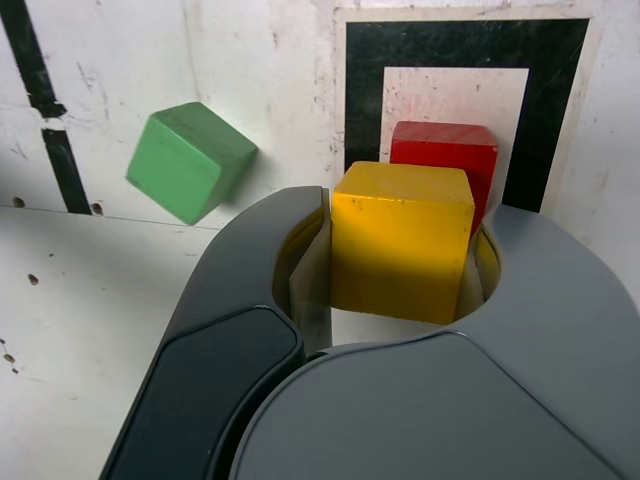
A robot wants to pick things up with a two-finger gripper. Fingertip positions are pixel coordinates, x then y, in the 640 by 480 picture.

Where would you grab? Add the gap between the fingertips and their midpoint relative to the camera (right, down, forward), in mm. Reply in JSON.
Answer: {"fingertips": [[204, 227], [219, 81]], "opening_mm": 81, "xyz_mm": [-56, -42, 205]}

